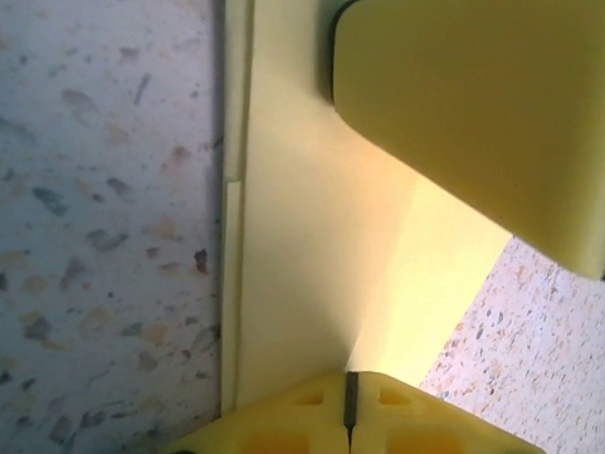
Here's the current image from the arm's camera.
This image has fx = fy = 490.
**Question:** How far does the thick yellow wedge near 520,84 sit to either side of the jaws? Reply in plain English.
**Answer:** Centering the tool tip on the thick yellow wedge near 520,84 calls for a sideways translation of 0.016 metres to the right.

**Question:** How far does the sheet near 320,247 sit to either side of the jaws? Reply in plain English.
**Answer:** Centering the tool tip on the sheet near 320,247 calls for a sideways translation of 0.005 metres to the left.

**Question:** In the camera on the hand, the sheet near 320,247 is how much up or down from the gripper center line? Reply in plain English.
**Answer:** On the wrist cam picture, the sheet near 320,247 is away from where the fingers aim, vertically, by 0.034 metres up.

